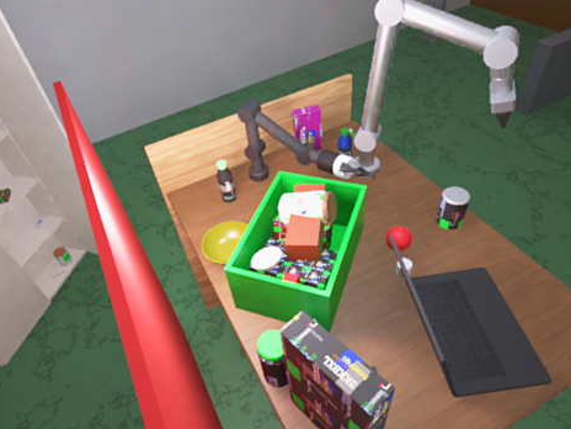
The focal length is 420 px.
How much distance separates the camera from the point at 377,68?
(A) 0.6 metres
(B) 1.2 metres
B
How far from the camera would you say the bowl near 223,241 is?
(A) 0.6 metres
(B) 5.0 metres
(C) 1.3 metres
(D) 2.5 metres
C
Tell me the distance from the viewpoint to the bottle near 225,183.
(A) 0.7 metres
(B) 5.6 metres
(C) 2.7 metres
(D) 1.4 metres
D
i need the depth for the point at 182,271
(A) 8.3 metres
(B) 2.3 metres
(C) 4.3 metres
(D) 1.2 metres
B
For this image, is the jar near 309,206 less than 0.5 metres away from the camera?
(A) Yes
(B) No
B
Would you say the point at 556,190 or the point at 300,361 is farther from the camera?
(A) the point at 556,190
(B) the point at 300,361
A
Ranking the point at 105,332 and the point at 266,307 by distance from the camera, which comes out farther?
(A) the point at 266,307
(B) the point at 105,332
B
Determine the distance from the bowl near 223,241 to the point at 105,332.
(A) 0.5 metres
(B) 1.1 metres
B
